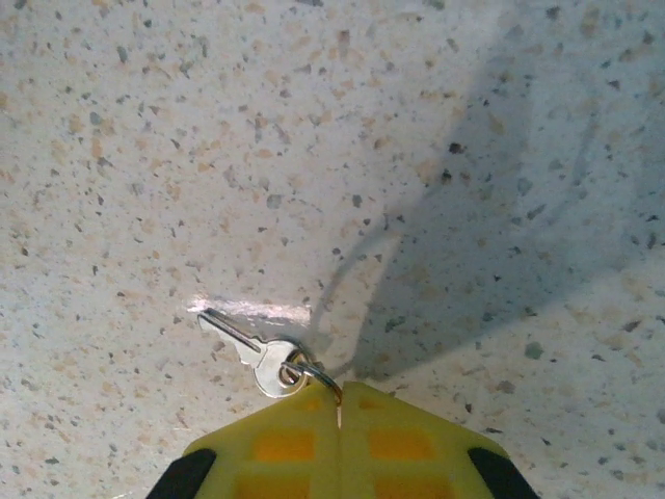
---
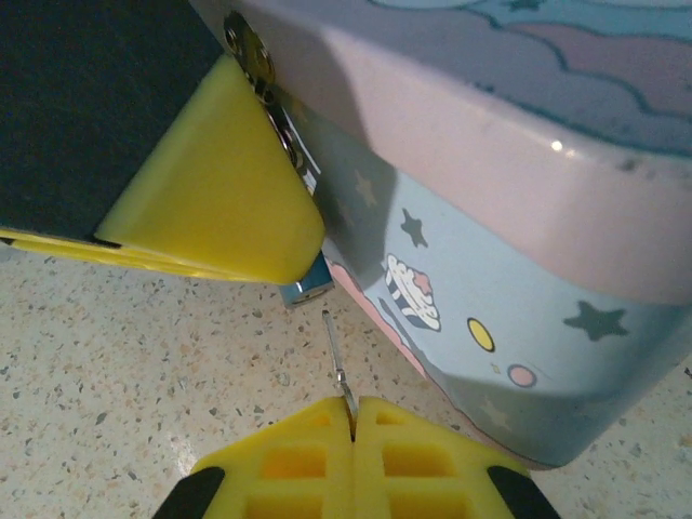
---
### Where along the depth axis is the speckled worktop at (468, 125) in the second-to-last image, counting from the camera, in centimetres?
About 7.4 cm

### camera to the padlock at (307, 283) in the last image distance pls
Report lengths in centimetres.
About 9.3 cm

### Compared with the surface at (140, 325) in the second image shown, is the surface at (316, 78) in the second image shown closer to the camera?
Yes

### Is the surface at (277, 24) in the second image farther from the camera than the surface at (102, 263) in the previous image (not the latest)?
No

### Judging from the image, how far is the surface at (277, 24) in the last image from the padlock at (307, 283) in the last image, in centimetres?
About 5.0 cm

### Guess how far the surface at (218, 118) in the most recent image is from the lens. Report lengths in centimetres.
About 6.7 cm

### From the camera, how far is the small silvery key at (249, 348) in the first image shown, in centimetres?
About 9.9 cm

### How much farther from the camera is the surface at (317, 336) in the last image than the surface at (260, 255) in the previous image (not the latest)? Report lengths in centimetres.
6.8 cm

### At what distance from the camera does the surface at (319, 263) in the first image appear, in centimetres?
About 8.9 cm

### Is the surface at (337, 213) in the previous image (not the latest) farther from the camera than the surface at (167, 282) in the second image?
No

